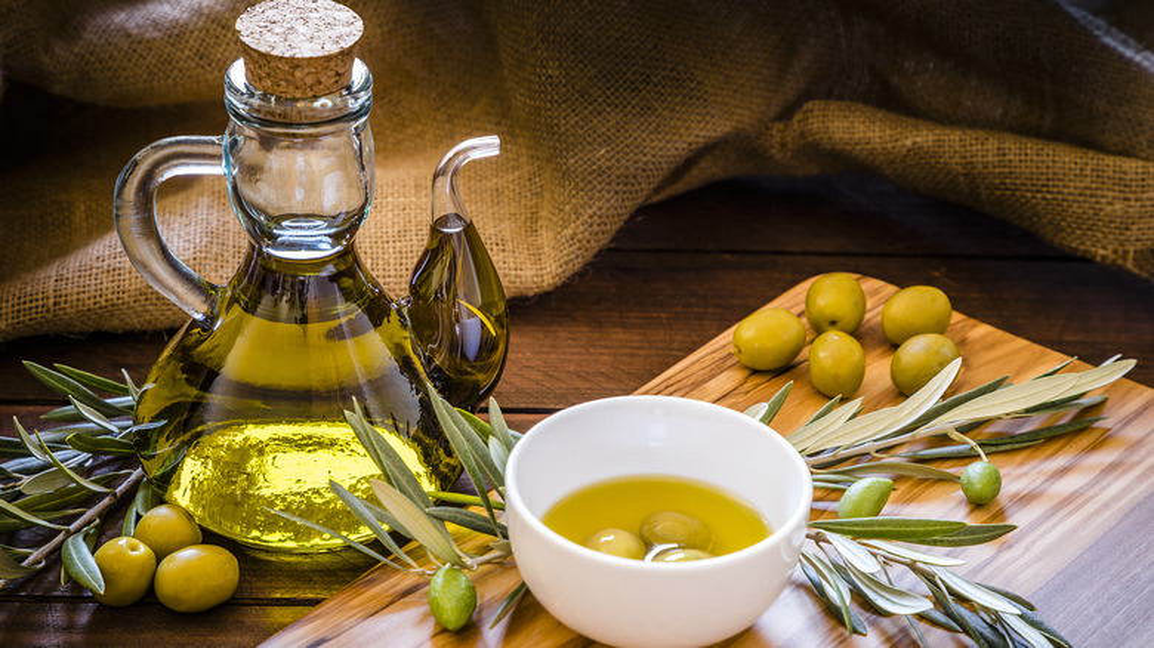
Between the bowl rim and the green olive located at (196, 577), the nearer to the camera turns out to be the bowl rim.
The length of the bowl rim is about 0.085 m.
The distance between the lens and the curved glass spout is 0.632 m.
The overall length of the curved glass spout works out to 0.090 m.
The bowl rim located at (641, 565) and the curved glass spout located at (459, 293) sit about 0.168 m from each other.
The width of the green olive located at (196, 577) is 0.020 m.
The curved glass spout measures 0.033 m across.
